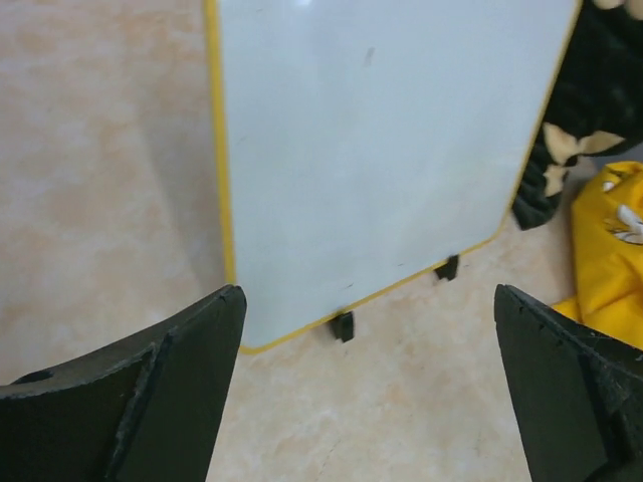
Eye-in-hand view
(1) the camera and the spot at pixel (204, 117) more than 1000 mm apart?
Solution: no
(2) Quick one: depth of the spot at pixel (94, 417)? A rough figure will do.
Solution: 73 mm
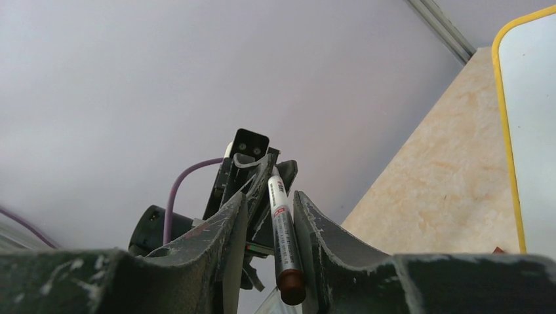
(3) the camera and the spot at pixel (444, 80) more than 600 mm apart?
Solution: yes
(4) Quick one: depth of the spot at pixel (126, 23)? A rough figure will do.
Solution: 599 mm
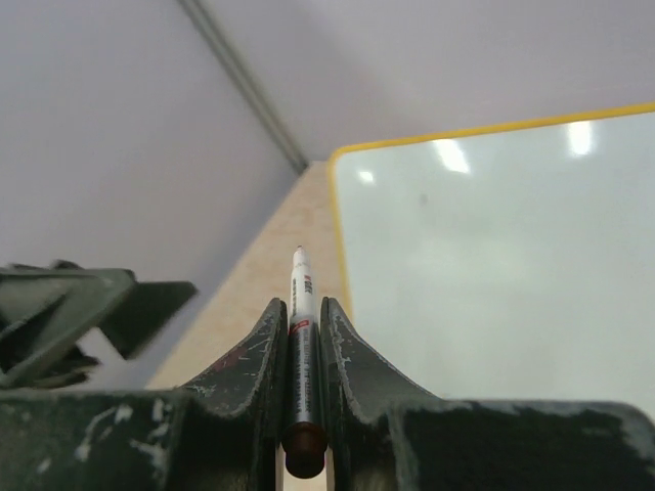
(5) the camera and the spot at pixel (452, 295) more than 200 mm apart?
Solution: yes
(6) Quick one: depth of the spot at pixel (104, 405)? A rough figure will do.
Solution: 34 mm
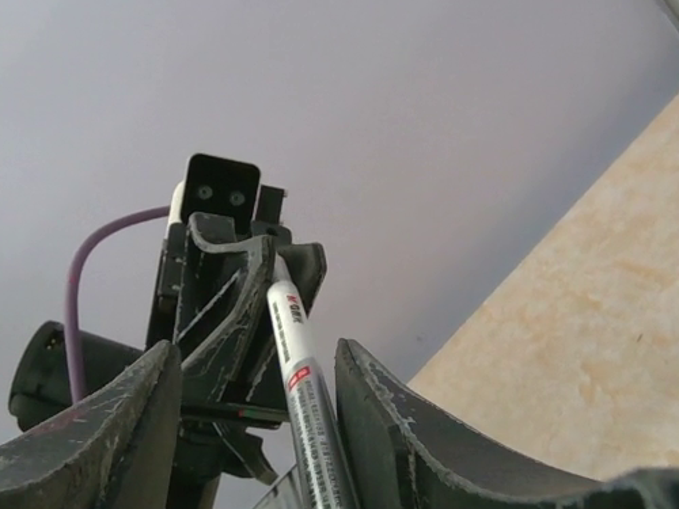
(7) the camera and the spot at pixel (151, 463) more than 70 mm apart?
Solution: yes
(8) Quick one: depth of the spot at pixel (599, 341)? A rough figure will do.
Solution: 578 mm
